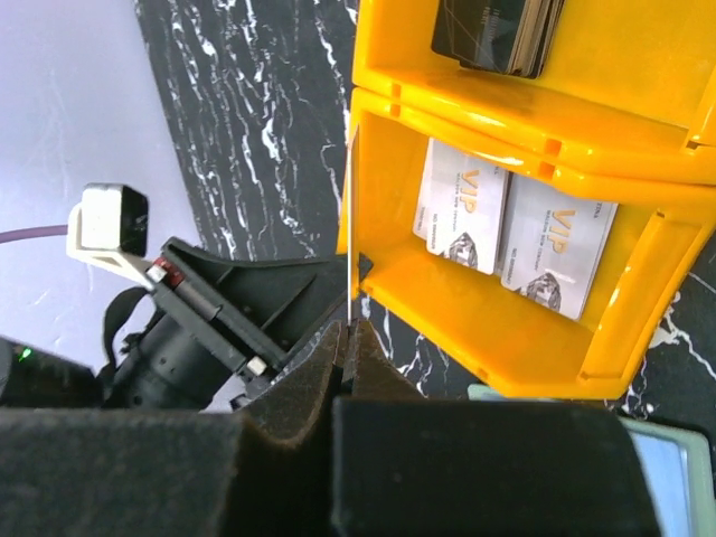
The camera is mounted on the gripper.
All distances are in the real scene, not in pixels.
**Question:** Please determine how far apart point (590, 207) and point (163, 223) are.
**Answer:** 63.0 centimetres

**Question:** At what distance from the camera does point (486, 66) appear?
**Answer:** 26.9 centimetres

**Question:** I want the one farther from the camera, point (404, 348) or point (163, 223).
**Answer:** Point (163, 223)

**Question:** How long would a straight line from point (248, 328) to point (696, 159) be?
**Answer:** 23.1 centimetres

**Question:** How far is point (590, 207) from me, looking through this camera?
**Answer:** 25.4 centimetres

**Question:** Could you check which is nearer to the camera, point (331, 125) or point (696, 159)?
**Answer:** Point (696, 159)

**Question:** What depth would a depth sensor at the camera report for point (248, 328)?
**Answer:** 28.2 centimetres

**Question:** Between point (404, 348) and point (331, 125), how far is it?
**Answer:** 20.1 centimetres

